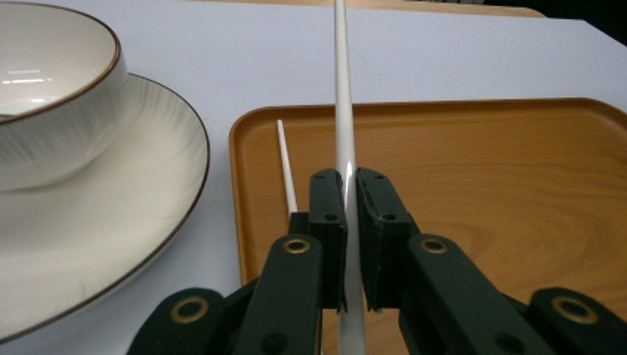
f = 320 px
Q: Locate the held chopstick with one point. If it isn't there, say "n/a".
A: (343,133)
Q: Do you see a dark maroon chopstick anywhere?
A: No.
